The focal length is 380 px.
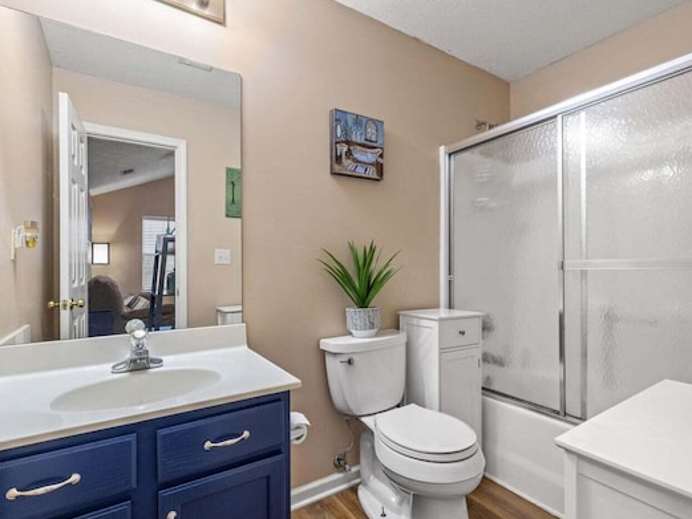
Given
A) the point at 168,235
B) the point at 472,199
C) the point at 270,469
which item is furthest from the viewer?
the point at 472,199

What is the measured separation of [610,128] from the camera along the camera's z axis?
164cm

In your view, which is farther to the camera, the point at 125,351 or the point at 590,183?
the point at 590,183

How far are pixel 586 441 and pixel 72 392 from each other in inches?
52.9

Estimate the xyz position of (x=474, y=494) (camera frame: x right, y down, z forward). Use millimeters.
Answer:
(636, 1160, 1822)

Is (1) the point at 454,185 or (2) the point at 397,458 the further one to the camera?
(1) the point at 454,185

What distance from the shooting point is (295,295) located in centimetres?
176

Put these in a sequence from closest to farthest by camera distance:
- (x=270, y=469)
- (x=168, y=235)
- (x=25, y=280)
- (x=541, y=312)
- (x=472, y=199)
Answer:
(x=270, y=469) → (x=25, y=280) → (x=168, y=235) → (x=541, y=312) → (x=472, y=199)

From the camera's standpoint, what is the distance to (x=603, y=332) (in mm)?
1659

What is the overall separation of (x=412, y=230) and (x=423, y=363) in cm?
75

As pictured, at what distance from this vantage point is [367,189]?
6.57 feet

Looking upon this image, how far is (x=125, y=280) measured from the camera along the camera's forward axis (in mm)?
1414

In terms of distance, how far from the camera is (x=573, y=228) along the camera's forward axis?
176 cm

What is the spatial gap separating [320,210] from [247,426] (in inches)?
42.4

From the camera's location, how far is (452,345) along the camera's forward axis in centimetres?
188

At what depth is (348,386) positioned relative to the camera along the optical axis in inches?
66.7

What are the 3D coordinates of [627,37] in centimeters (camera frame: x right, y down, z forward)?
(154, -121, 207)

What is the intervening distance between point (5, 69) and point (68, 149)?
0.88 feet

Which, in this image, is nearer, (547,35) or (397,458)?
(397,458)

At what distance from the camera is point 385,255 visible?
2.06 metres

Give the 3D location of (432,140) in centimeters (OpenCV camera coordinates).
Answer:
(52, -71, 227)

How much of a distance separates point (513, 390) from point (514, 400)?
47mm

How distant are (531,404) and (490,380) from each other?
0.26m
